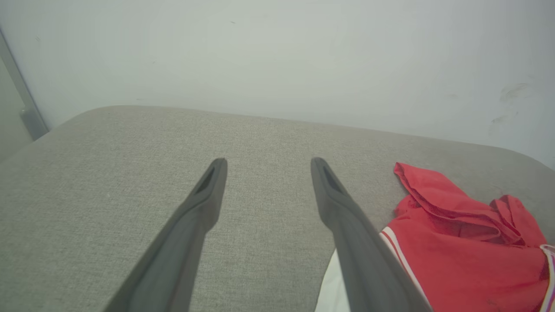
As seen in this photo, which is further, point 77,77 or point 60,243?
point 77,77

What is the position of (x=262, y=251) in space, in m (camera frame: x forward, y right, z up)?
(0.207, -0.013, -0.101)

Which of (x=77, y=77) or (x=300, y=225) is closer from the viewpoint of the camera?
(x=300, y=225)

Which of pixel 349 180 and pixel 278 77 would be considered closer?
pixel 349 180

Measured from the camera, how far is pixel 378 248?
0.060m

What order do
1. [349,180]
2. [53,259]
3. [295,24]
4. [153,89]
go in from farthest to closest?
[153,89]
[295,24]
[349,180]
[53,259]

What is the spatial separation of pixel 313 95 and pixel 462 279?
19.66 inches

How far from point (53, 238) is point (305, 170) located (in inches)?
11.33

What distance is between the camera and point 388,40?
0.523m

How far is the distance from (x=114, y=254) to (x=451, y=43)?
78.7cm

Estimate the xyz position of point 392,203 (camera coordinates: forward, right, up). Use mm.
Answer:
(279, 155, -73)

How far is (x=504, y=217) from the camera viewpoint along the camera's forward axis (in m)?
0.237

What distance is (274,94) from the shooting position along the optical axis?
597 millimetres

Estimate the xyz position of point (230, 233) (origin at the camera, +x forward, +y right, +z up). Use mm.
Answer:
(218, -47, -87)

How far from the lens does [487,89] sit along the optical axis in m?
0.596

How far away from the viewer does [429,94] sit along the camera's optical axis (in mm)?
602

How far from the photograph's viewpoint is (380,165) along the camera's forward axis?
1.148ft

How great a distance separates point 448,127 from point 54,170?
93.7cm

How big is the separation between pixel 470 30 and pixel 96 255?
0.838 metres

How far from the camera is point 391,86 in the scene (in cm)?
59.0

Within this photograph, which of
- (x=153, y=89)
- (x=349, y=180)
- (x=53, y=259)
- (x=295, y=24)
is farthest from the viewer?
(x=153, y=89)

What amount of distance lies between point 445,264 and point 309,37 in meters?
0.509

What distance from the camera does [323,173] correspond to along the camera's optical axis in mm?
93
